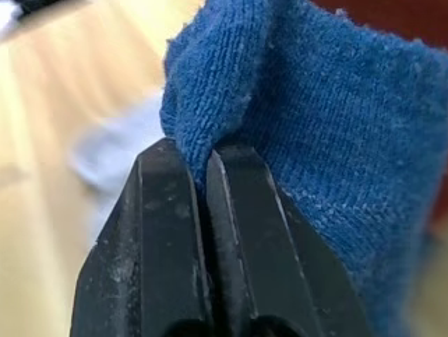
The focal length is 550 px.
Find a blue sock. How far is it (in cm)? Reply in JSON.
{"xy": [342, 105], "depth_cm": 10.7}
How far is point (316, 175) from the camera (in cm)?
10.6
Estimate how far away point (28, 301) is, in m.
0.336
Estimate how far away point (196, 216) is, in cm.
7.1
